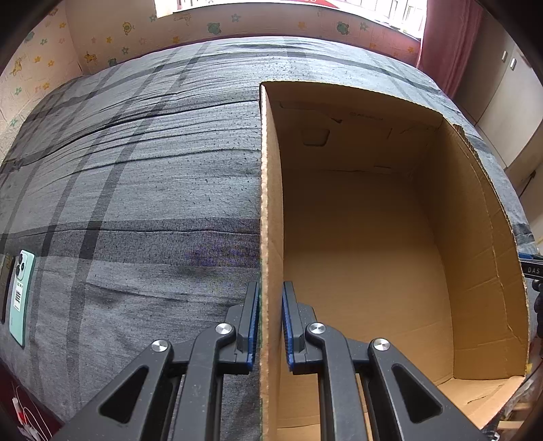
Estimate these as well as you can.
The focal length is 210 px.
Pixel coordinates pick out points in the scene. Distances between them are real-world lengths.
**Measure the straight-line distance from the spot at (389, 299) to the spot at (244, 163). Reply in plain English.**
approx 22.9 cm

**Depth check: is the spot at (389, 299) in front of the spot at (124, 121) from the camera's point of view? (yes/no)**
yes

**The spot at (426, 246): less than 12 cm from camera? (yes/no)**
no

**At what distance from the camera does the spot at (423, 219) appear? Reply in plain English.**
I'd estimate 21.7 cm.

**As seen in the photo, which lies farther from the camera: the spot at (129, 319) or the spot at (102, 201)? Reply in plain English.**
The spot at (102, 201), I'd say.

